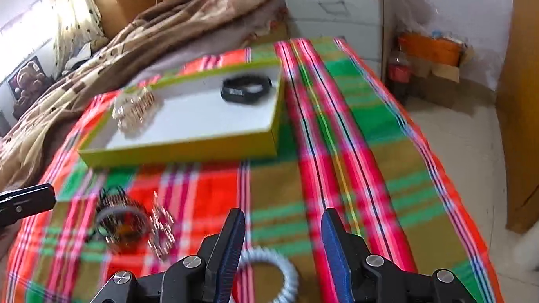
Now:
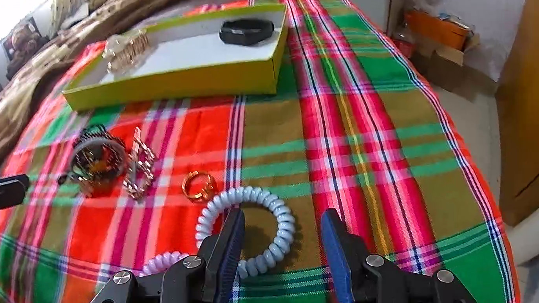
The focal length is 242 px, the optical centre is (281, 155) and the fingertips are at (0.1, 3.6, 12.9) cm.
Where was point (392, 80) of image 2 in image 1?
[383, 131]
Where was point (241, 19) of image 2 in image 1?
[239, 76]
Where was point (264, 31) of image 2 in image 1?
[262, 89]
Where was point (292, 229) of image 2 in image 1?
[296, 283]
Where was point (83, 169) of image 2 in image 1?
[108, 230]
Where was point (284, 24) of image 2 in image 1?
[281, 76]
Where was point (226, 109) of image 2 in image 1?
[233, 175]
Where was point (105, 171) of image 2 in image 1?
[130, 233]
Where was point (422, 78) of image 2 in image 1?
[413, 123]
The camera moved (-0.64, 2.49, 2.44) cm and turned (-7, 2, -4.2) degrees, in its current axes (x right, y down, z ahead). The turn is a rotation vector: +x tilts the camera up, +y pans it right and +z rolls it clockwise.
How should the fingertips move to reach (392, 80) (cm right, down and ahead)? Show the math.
Match in image 1: (383, 131)
Lens distortion: too large to triangulate
Estimated depth ≈ 19.5 cm
Right of the camera ≈ 10.1 cm
Down from the camera ≈ -6.8 cm
From the fingertips = (right, down, depth) − fingertips = (10.1, -6.8, 19.5) − (0.1, 3.6, 12.9) = (10.0, -10.4, 6.6) cm
Between the fingers? no
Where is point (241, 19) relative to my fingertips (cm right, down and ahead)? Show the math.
Match in image 1: (239, 76)
Lens distortion: too large to triangulate
Estimated depth ≈ 27.3 cm
Right of the camera ≈ -5.1 cm
Down from the camera ≈ -17.5 cm
From the fingertips = (right, down, depth) − fingertips = (-5.1, -17.5, 27.3) − (0.1, 3.6, 12.9) = (-5.2, -21.1, 14.4) cm
Between the fingers? no
